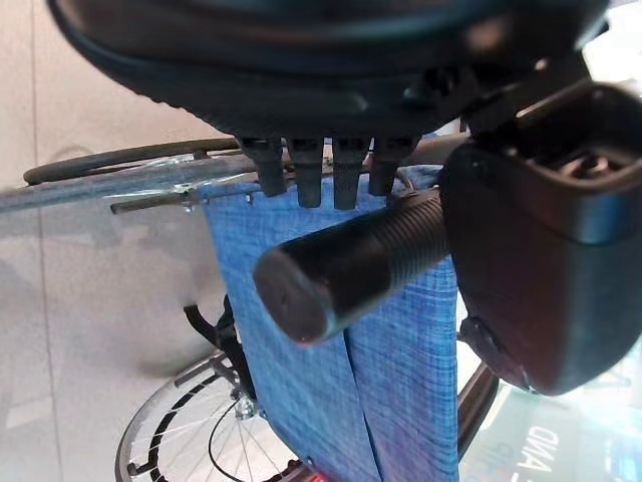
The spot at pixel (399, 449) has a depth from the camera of 25.1 cm.
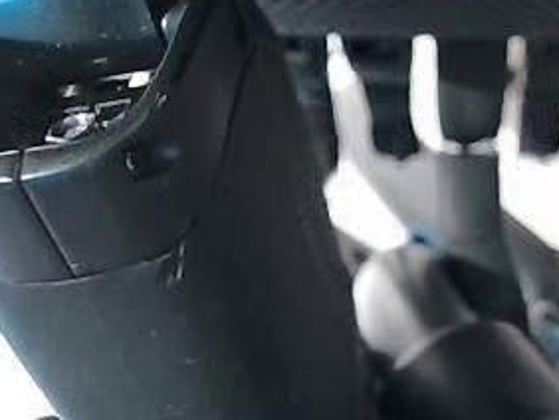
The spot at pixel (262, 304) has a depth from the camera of 7.0 cm.
